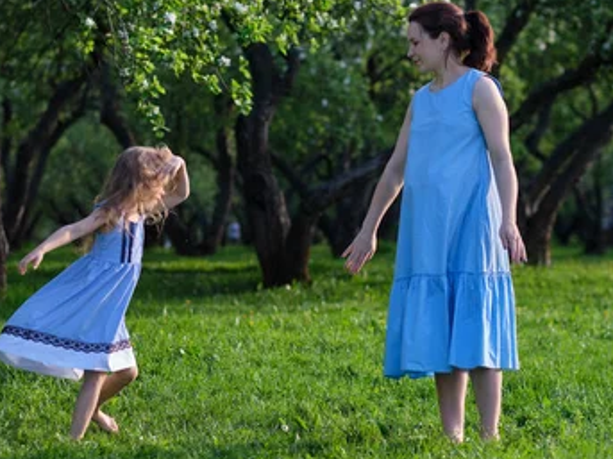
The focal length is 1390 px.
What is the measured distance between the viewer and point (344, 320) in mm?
13718

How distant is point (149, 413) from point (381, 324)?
14.8 feet

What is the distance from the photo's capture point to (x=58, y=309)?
812 cm

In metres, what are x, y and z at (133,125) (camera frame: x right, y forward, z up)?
(-3.94, 31.56, 2.36)

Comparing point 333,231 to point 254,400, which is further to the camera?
point 333,231

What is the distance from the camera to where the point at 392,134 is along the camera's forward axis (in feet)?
89.6

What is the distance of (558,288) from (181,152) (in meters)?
12.8

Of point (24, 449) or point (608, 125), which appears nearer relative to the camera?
point (24, 449)

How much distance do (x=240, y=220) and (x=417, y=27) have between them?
2139 inches

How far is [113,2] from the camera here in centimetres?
1237

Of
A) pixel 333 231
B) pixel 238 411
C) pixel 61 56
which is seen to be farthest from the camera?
pixel 333 231

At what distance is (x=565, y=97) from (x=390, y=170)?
90.7 feet

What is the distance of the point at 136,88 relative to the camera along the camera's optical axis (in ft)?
38.4

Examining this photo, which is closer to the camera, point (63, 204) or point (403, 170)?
point (403, 170)

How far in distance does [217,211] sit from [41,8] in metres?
16.8

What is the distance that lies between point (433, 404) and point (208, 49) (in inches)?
162

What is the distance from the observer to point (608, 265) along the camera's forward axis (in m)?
26.9

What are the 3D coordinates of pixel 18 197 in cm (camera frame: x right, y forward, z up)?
(-597, 2871, 67)

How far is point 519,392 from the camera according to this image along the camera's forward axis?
9.96 metres

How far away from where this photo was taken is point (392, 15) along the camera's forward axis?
1362cm

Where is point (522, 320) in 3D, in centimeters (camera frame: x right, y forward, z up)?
(219, 1427, -93)

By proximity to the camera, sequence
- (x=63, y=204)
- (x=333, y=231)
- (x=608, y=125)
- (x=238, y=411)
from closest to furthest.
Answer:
(x=238, y=411), (x=608, y=125), (x=333, y=231), (x=63, y=204)

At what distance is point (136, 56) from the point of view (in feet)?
37.8
